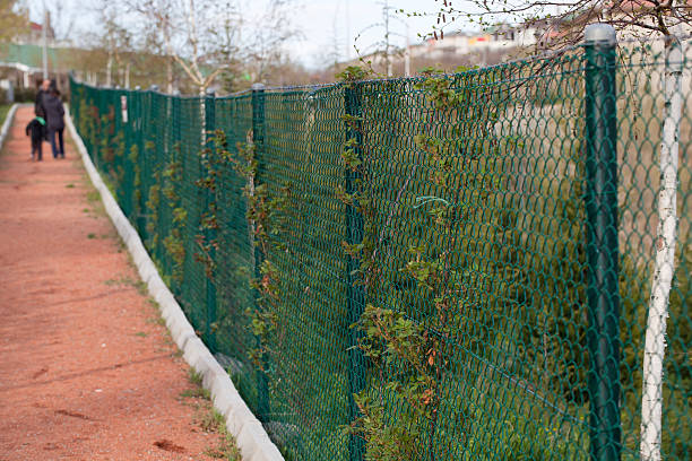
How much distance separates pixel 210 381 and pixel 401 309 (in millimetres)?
3529

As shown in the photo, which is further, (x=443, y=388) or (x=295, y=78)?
(x=295, y=78)

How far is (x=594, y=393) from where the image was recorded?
2131 millimetres

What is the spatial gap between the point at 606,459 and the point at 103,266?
10.3 m

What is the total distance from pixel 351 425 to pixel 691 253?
4.81m

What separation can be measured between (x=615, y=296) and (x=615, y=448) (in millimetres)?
382

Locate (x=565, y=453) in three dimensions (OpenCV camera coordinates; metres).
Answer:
(0.65, 0.66, 2.44)

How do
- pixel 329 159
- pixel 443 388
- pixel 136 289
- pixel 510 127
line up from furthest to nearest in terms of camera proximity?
pixel 136 289
pixel 329 159
pixel 443 388
pixel 510 127

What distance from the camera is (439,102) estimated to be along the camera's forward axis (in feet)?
9.63

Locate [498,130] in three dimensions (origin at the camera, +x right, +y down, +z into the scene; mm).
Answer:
(582, -383, 3164)

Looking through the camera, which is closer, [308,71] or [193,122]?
[193,122]

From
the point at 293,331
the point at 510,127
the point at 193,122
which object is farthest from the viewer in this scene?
the point at 193,122

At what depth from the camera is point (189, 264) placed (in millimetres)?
8711

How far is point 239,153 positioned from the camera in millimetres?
6137

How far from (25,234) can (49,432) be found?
28.5ft

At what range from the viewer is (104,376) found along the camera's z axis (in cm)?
705

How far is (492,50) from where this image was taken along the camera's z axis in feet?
37.6

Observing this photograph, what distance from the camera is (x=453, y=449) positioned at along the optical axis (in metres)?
3.03

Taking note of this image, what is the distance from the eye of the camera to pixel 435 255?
3137 mm

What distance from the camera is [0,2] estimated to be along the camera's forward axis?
36.7m

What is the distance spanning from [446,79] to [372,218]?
0.97m

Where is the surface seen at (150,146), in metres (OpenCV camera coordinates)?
(-2.59, -1.12, 10.97)

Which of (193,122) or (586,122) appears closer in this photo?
(586,122)
